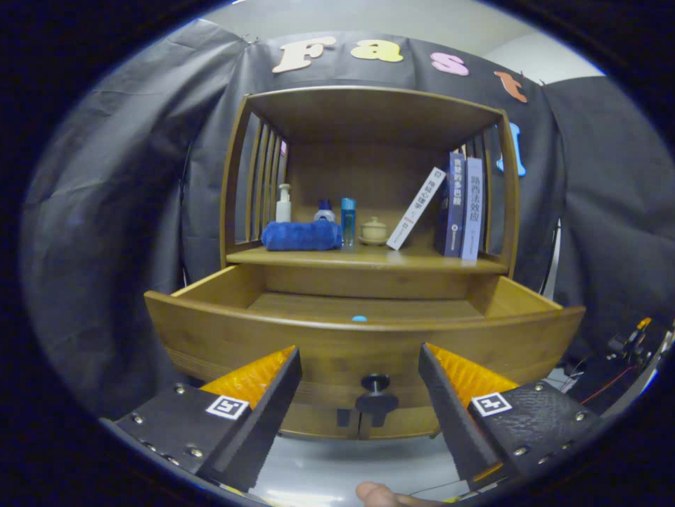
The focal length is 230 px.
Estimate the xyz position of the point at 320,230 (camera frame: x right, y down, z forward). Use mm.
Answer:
(-38, -56, 492)

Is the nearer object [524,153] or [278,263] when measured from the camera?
[278,263]

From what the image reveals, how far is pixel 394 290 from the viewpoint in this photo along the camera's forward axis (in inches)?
19.93

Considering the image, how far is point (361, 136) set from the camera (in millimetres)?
613

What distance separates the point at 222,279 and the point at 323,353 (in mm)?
259

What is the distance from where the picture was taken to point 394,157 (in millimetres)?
674

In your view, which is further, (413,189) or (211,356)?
(413,189)

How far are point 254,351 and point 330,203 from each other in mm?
566

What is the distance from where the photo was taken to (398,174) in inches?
26.87

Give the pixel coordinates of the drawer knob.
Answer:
(375, 394)

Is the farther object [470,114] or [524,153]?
[524,153]

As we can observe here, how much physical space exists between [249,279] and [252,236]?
0.441ft

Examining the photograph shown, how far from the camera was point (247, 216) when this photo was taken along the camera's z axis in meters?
0.479

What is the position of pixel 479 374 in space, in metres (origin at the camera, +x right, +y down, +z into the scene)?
(0.072, 0.072, 0.086)

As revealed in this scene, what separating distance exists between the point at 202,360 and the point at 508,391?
26.6 centimetres

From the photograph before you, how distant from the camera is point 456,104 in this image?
337 mm

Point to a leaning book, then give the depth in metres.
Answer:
(417, 208), 0.522 metres

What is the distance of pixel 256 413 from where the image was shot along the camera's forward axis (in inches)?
2.59

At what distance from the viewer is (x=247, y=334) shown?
0.178 metres
